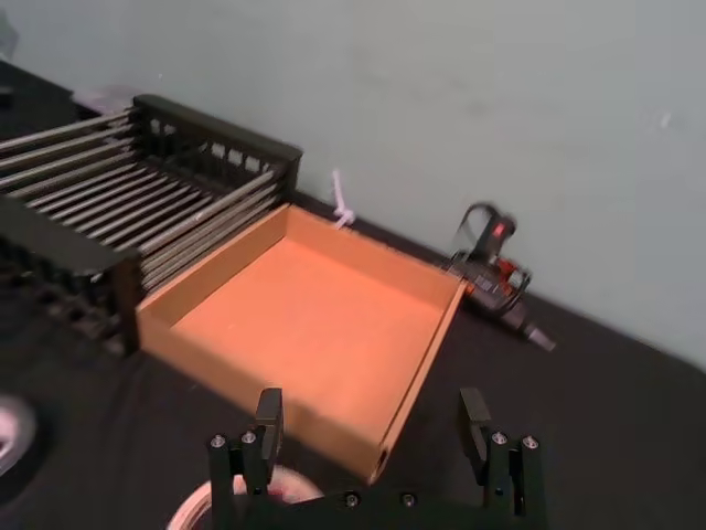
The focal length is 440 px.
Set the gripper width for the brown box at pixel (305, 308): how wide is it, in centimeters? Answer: ~19.9 centimeters
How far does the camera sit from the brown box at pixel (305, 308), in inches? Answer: ~15.4 inches
